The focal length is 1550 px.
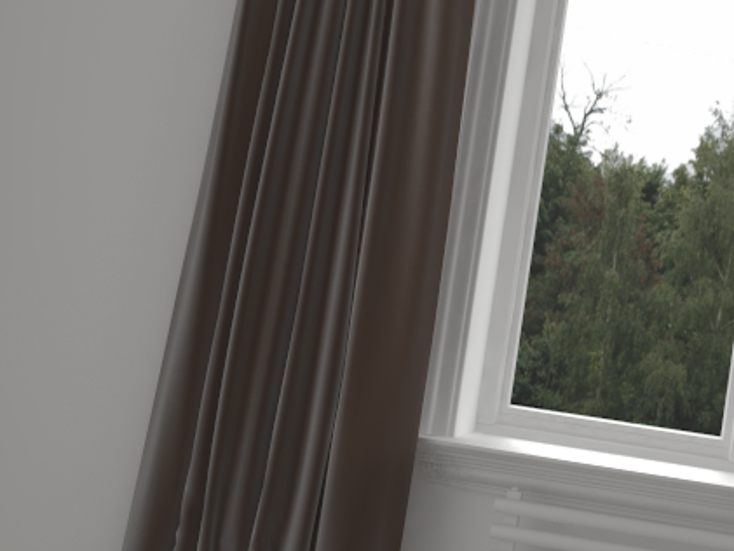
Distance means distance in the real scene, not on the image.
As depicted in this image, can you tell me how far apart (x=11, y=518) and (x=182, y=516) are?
406 mm

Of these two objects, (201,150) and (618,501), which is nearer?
(618,501)

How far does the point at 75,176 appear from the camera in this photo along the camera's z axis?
313 centimetres

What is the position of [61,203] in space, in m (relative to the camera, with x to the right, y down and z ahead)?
(-0.61, -0.15, 3.13)

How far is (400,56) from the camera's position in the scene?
9.40 feet

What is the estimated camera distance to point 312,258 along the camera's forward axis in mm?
2865

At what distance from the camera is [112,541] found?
3069 millimetres

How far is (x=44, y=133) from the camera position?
10.3 feet

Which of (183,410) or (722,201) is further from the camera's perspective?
(722,201)

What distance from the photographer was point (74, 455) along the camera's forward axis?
3.09 metres

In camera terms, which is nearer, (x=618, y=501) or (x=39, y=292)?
(x=618, y=501)

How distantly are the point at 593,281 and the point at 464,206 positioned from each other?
1.40 feet

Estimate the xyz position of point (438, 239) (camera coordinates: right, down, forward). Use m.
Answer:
(0.13, -0.07, 2.85)

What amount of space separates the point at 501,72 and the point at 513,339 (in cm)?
60

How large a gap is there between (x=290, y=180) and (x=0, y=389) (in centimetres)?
75

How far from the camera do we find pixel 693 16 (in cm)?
324

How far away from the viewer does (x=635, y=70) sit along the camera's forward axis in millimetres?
3265

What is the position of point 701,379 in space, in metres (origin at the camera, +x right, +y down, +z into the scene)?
(0.70, 0.22, 3.20)

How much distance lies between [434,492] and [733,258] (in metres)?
0.82

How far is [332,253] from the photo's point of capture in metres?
2.89

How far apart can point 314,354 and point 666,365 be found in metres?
0.80
